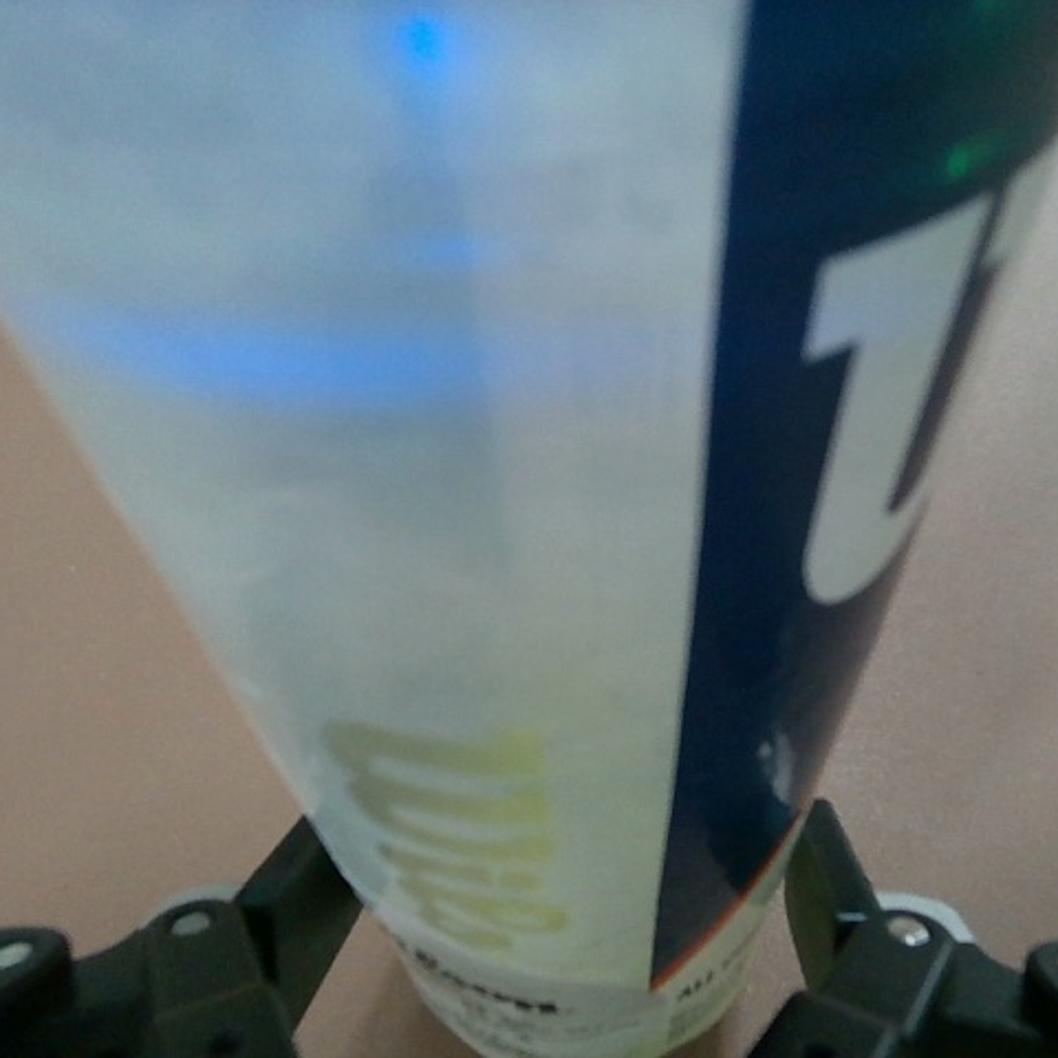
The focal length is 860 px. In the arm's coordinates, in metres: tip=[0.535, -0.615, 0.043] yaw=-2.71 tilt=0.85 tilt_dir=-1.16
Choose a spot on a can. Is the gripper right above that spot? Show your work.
Can: at (560, 439)
Spot straight below the gripper: (585, 938)
Gap right in the picture ≈ 0.006 m, ignoring height (the point only appears left of the landing spot because of the viewpoint)
Gap up in the picture ≈ -0.021 m, ignoring height (the point only appears above the landing spot because of the viewpoint)
Picture right, in the arm's axes = (cos(yaw), sin(yaw)) = (cos(-2.71), sin(-2.71)) = (-0.908, -0.418)
Picture up, in the arm's axes = (-sin(yaw), cos(yaw)) = (0.418, -0.908)
Move = gap right × picture right + gap up × picture up = 0.006 × (-0.908, -0.418) + (-0.021) × (0.418, -0.908) = (-0.014, 0.017) m
Target = tip + move = (0.535, -0.615) + (-0.014, 0.017) = (0.521, -0.598) m
Distance to move = √((-0.014)² + 0.017²) = 0.022 m
Lined up (within 0.02 m)? 0.022 ≥ 0.02, so no
